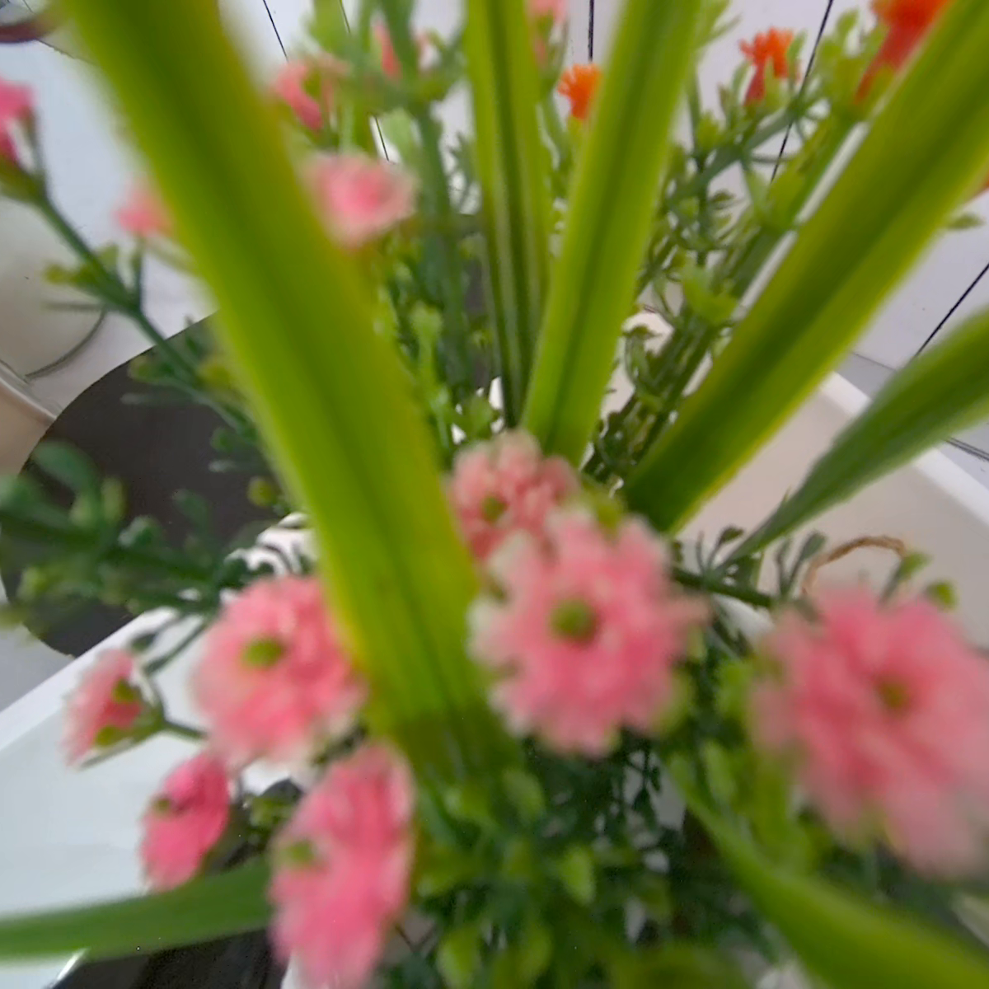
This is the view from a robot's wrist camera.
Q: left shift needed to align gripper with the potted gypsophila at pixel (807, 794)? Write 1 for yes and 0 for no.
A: 0
